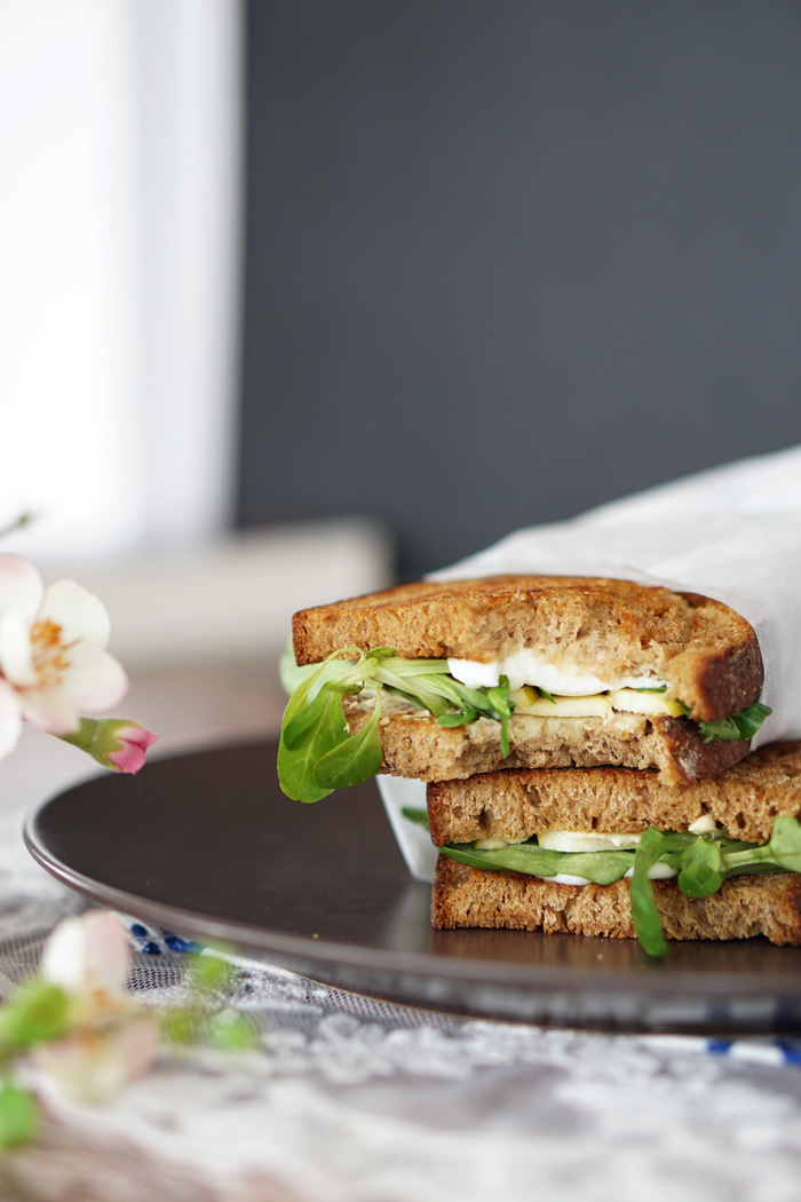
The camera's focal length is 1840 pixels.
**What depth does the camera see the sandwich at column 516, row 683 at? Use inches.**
17.6

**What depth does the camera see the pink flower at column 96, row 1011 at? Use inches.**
12.9

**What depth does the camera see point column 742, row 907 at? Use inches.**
16.2

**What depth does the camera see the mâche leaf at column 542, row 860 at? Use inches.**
17.0

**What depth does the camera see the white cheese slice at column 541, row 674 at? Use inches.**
17.6

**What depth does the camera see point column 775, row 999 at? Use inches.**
13.4

